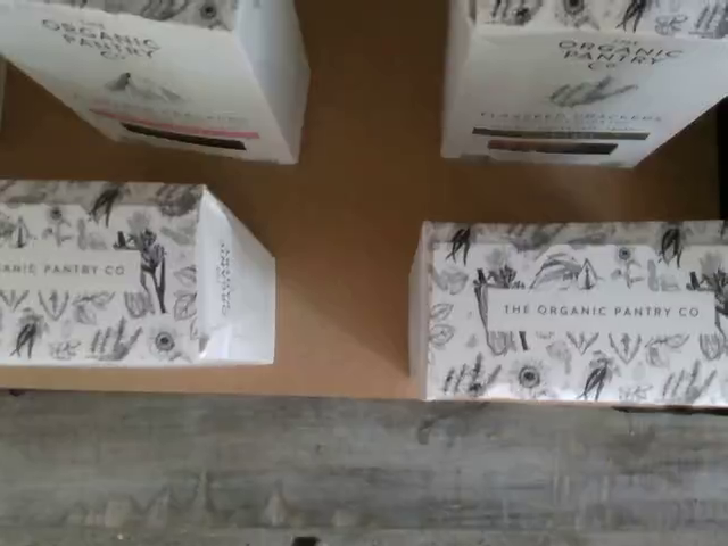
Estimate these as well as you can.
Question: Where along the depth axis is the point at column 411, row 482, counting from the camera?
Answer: Approximately 48.2 cm.

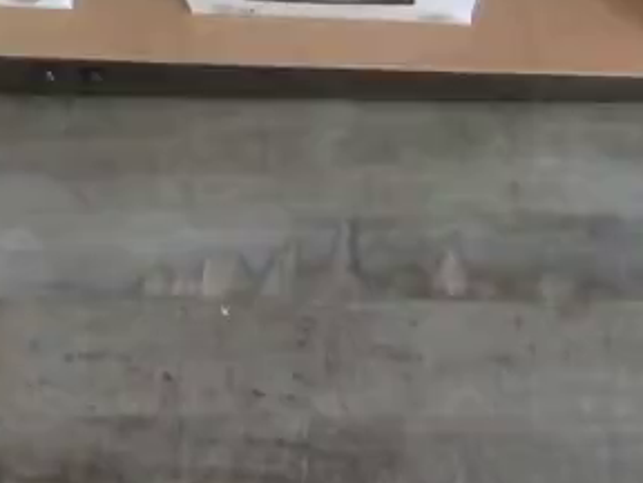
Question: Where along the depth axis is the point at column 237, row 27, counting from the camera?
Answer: Approximately 57.4 cm.

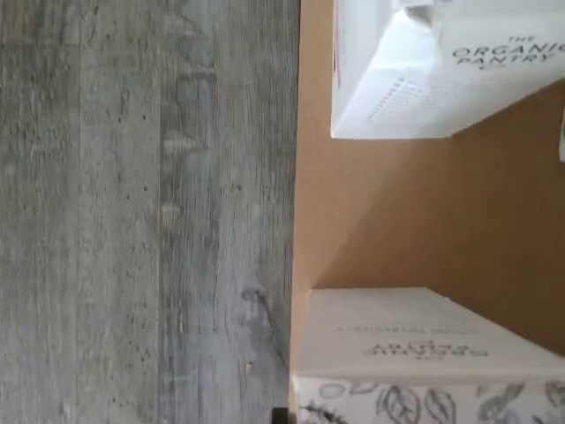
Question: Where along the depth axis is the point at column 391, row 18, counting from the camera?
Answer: Approximately 12.2 cm.

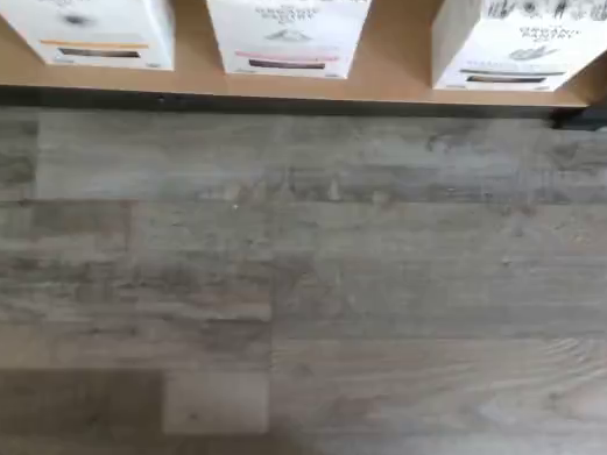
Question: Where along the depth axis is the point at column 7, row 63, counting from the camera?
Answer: Approximately 68.0 cm.

